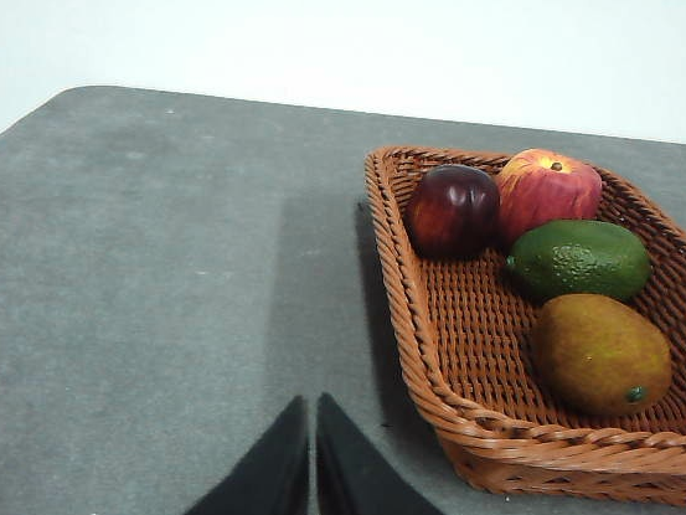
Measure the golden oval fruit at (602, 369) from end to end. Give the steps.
Actual size ≈ 5.9 cm
Edges: (602, 295), (602, 415)
Apparent size = 415 - 295 = 120 px
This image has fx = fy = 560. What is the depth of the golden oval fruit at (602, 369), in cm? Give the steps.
Distance = focal length * actual size / apparent size = 560 * 5.9 / 120 = 27.5 cm
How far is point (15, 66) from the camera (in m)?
0.67
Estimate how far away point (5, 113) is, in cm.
69.5
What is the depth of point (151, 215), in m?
0.43
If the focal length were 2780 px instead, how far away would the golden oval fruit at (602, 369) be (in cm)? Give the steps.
Distance = focal length * actual size / apparent size = 2780 * 5.9 / 120 = 136.7 cm
